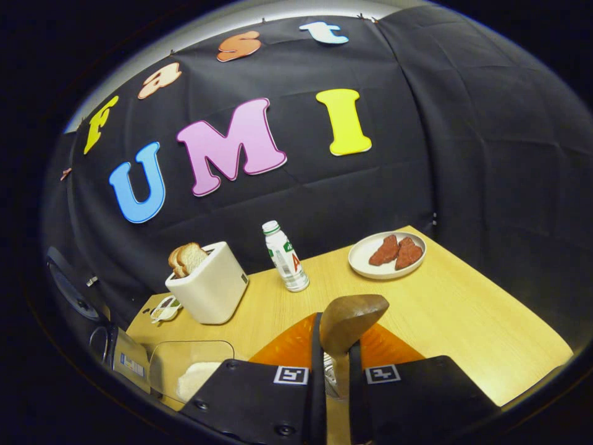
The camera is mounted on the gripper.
Measured from the camera, is the point at (210, 342) farther than the point at (236, 285)? Write 1 for yes and 0 for no. 0
What is the distance between the camera and the point at (488, 308)? In metres, please. 0.173 m.
At what distance from the camera does the point at (240, 136) appear? In metres, please. 0.623 m.
dist the point at (488, 308) to the point at (210, 342)? In metres, please. 0.581 m.
What distance separates the point at (398, 94) from the camera? In metres, please. 0.599 m.
Can you tell if the point at (387, 193) is more than 1 m away from the camera? Write 1 for yes and 0 for no. 0
Between the point at (387, 193) and the point at (240, 136), what's the distance? In metres, please. 0.606 m.
How far do you reckon the point at (275, 118) is from the point at (236, 285)? In metres, please. 0.631 m.
